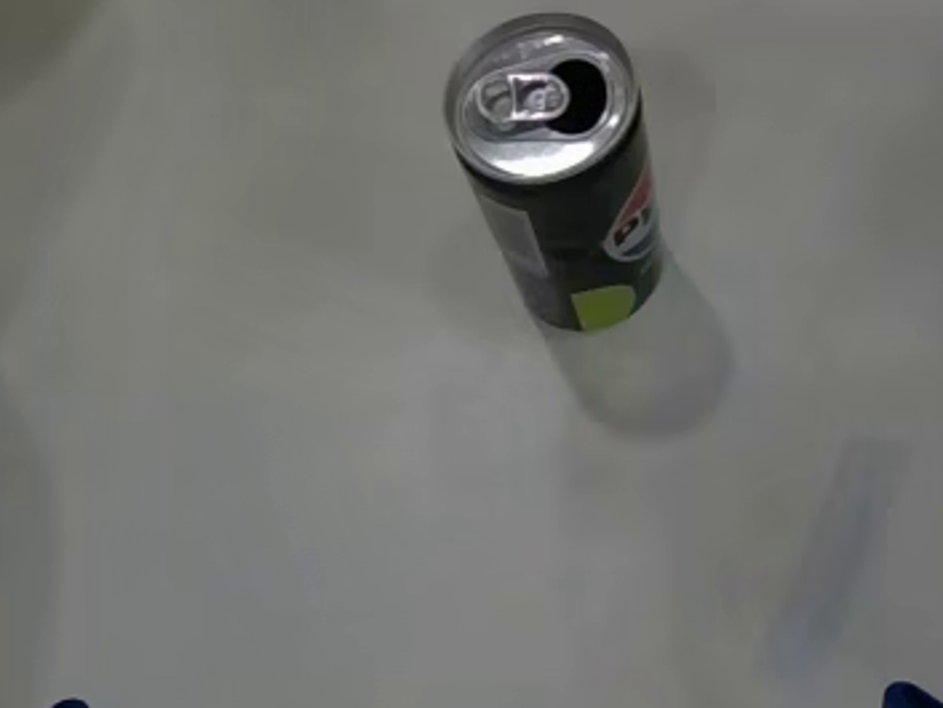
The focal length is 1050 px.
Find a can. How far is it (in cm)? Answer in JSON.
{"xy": [554, 140], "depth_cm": 27.1}
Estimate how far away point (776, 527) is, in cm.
32.5
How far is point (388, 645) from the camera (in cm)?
34.2
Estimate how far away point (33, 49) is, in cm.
45.7
